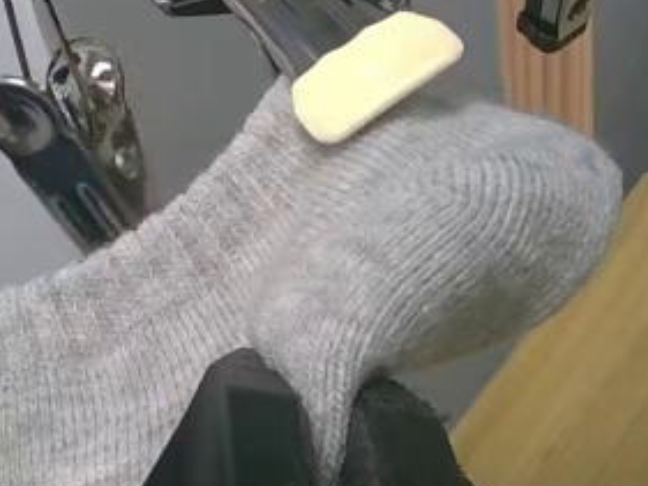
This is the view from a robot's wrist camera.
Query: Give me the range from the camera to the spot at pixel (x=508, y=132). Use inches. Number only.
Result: 4.4
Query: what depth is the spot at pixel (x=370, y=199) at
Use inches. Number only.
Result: 4.2
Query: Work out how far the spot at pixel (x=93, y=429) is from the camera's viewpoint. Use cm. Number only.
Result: 11.3
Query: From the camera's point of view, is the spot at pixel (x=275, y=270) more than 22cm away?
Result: nope
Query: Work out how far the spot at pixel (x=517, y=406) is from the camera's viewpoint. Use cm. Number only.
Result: 42.3
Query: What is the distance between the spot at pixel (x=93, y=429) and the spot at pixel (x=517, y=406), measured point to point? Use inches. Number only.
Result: 13.2
